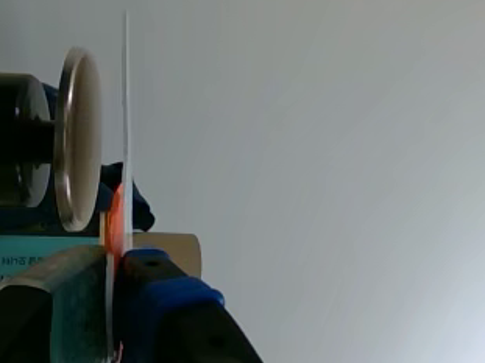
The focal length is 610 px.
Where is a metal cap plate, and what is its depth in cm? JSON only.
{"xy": [78, 137], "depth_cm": 15.5}
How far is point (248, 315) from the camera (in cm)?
133.0
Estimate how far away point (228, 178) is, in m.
1.102
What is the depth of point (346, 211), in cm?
113.5
